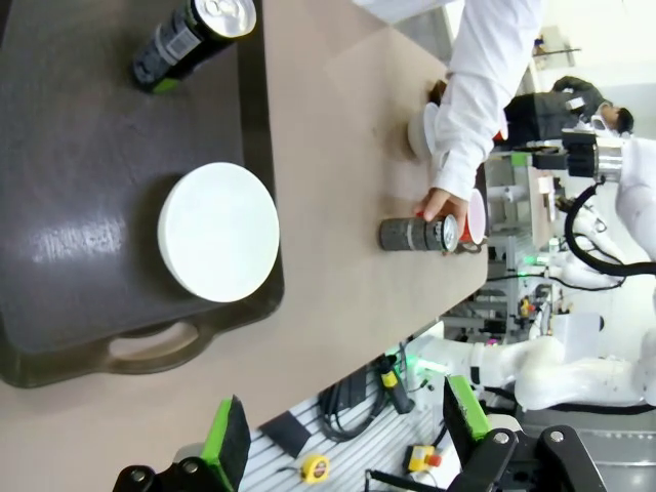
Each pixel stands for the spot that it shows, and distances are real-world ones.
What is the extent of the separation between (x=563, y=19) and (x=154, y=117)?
531.2 cm

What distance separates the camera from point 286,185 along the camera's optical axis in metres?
0.422

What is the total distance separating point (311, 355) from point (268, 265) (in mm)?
174

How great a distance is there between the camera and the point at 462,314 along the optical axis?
2.906m

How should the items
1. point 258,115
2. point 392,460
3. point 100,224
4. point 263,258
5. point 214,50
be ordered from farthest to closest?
1. point 392,460
2. point 258,115
3. point 263,258
4. point 100,224
5. point 214,50

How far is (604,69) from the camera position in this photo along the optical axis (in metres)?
3.291

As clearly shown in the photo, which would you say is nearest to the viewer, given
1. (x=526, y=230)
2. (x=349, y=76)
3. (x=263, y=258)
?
(x=263, y=258)

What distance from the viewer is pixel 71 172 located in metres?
0.233

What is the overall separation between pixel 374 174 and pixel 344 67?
174 mm

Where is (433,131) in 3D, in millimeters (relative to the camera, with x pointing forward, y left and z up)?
(643, -194, 221)

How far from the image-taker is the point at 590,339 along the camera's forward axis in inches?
78.37

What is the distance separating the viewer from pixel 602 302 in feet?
10.838

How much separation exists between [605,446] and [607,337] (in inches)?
68.54

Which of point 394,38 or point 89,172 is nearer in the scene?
point 89,172

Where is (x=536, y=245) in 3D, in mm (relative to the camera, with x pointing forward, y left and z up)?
(2078, -1306, 39)

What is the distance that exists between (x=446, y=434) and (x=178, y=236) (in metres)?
1.164

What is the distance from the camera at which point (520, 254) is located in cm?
219.0

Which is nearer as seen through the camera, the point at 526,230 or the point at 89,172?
the point at 89,172

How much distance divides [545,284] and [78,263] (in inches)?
112.99

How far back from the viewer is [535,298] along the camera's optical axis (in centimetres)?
229.5

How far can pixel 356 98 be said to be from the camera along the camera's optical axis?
0.535m

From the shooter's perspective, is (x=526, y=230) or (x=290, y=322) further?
(x=526, y=230)

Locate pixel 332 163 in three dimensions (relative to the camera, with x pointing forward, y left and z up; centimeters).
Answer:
(48.9, -0.6, 11.8)
